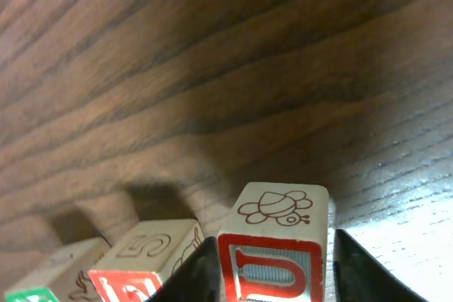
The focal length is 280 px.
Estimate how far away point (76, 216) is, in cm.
13.5
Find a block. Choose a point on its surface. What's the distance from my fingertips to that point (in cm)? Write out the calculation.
Where the fingertips would meet: pixel (268, 258), depth ~ 9.5 cm
Block: pixel (273, 235), depth ~ 7.6 cm
Forward = object depth - fingertip depth = 7.6 - 9.5 = -1.9 cm
Right of the fingertips ~ 0.1 cm
Down from the fingertips ~ -1.3 cm
Total distance = sqrt(forward**2 + right**2 + down**2) = sqrt((-1.9)**2 + 0.1**2 + (-1.3)**2) = 2.3 cm
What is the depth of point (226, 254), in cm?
8.1
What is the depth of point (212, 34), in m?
0.088
